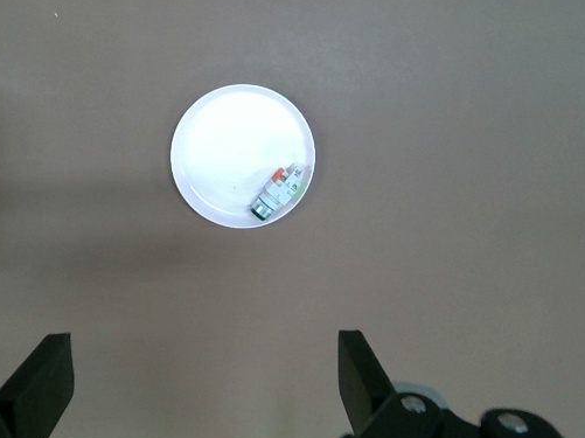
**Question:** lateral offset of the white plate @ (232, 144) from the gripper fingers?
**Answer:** 1.2 centimeters to the right, more or less.

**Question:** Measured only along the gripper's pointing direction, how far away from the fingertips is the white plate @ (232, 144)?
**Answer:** The white plate @ (232, 144) is 43.6 centimeters ahead.

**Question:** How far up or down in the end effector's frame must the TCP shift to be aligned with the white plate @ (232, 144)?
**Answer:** You'd move 5.1 centimeters up.

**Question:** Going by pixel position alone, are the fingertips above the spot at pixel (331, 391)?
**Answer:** Yes.

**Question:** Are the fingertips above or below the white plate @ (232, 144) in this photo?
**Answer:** The fingertips appear below the white plate @ (232, 144) in the photo.

